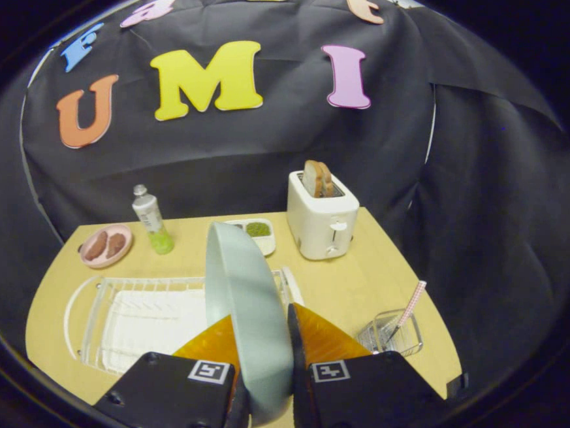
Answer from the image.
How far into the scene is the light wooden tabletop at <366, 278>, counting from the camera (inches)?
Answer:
17.7 in.
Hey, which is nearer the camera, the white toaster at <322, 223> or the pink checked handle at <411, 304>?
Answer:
Should be the pink checked handle.
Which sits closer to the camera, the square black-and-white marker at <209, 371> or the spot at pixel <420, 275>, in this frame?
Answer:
The square black-and-white marker at <209, 371> sits closer.
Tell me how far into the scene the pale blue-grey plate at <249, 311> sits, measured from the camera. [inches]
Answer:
3.4 in from the camera.
